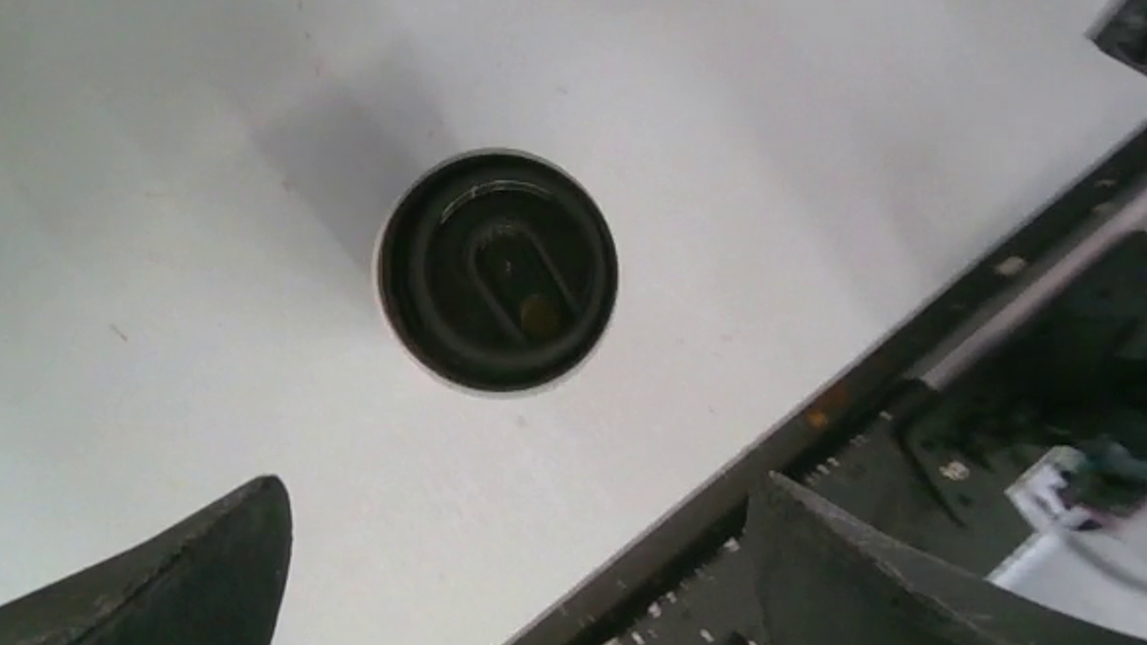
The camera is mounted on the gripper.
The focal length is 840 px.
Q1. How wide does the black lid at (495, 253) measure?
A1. 8.5 centimetres.

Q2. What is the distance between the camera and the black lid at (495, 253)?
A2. 29.7 centimetres.

